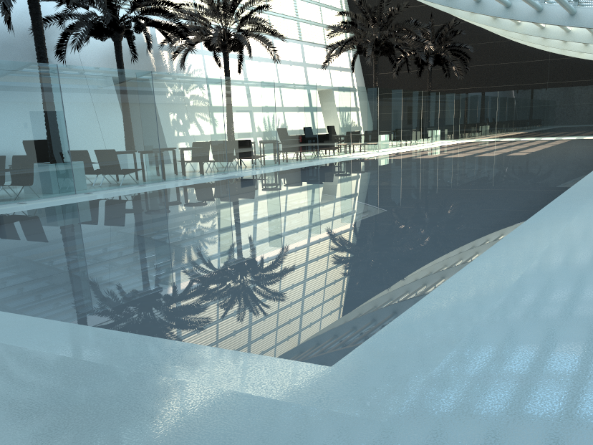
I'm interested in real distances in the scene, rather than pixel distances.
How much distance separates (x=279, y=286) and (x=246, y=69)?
2745cm

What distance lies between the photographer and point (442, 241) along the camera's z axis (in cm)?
698

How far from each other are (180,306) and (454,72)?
38284 millimetres

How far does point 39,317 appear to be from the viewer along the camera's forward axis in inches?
181

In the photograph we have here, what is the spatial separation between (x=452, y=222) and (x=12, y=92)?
908 cm

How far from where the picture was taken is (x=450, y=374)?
10.2 feet

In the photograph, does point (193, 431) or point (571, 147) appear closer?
point (193, 431)

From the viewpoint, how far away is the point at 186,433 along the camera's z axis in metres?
2.57

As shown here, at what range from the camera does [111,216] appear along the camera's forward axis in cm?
1037

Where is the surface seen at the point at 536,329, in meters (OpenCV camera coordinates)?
(1.46, 0.64, 3.75)

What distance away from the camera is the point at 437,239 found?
708cm

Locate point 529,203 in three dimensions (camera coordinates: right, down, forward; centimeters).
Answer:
(357, -27, 973)

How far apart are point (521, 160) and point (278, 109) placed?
25.6 feet

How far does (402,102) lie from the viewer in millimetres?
30764

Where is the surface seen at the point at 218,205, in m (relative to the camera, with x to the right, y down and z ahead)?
(-1.37, -0.29, 11.24)

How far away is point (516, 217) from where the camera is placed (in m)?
8.44

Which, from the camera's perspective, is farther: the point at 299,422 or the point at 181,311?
the point at 181,311

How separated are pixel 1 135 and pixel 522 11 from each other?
15.6 metres

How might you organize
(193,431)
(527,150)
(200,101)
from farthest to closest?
(527,150) > (200,101) > (193,431)

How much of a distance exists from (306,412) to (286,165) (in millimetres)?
18716

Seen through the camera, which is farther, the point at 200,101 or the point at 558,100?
the point at 558,100

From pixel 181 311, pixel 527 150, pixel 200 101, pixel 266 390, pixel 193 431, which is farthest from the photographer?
pixel 527 150

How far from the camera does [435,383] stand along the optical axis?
9.84ft
